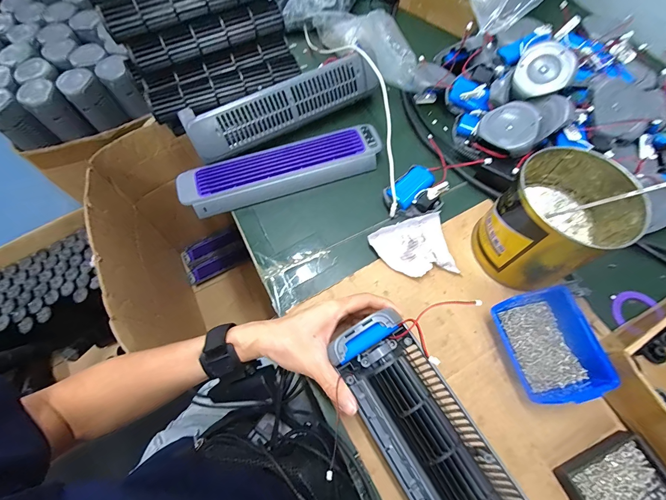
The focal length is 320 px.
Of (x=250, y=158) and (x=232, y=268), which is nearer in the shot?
(x=250, y=158)

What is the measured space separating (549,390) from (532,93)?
0.390 m

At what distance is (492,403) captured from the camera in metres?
0.348

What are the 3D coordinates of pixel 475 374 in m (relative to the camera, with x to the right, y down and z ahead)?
(0.163, 0.142, 0.360)

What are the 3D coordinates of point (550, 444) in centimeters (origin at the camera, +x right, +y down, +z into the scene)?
(22.8, 20.3, 33.0)

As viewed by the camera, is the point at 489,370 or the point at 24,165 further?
the point at 24,165

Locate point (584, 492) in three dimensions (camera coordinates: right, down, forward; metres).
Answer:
(0.242, 0.233, 0.303)

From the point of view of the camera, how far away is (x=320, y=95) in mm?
480

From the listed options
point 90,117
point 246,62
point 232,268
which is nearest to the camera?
point 246,62

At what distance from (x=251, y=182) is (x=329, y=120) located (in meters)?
0.176

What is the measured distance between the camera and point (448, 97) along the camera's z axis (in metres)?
0.493

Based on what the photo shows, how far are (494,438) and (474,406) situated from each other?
0.035 m

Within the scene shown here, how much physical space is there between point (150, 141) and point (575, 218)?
885 millimetres

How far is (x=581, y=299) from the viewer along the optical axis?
39.1 cm

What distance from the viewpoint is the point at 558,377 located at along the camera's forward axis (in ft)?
1.119

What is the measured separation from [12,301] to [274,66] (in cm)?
95.9

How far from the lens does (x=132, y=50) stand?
441 millimetres

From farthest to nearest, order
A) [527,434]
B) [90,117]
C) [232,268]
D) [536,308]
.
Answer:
[232,268] > [90,117] > [536,308] > [527,434]

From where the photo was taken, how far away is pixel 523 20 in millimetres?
527

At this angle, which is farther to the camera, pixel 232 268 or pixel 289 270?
pixel 232 268

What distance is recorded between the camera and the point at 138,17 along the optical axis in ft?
1.360

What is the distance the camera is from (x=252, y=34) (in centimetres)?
47.0

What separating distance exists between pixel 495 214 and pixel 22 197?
198.8 cm
